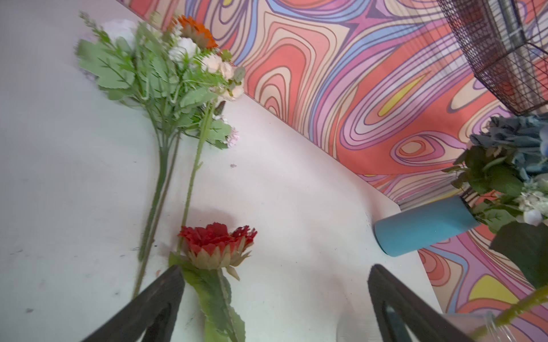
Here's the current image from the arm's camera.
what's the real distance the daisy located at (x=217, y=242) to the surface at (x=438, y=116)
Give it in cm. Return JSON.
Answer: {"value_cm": 69}
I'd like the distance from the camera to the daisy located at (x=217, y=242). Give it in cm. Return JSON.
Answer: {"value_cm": 21}
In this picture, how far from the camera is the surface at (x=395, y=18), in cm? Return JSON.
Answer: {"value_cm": 42}
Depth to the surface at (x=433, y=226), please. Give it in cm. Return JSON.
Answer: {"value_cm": 46}
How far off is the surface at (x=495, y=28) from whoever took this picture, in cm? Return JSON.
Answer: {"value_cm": 39}
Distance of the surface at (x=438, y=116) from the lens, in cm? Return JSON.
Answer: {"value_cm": 57}
